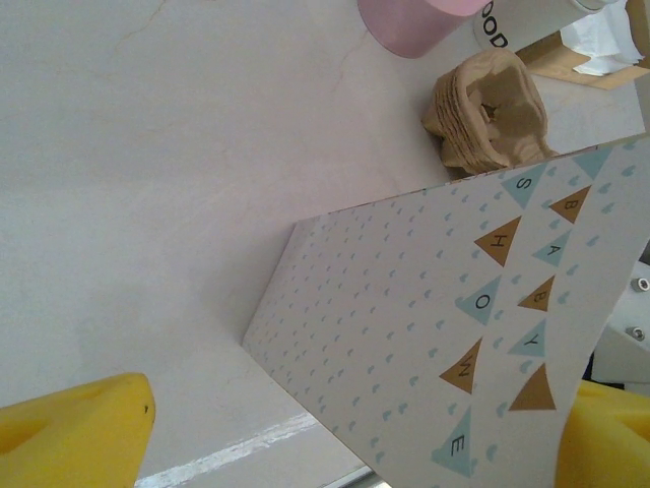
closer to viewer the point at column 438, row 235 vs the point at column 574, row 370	point at column 574, row 370
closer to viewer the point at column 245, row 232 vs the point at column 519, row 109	point at column 245, row 232
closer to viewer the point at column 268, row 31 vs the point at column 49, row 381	point at column 49, row 381
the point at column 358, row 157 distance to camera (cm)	37.6
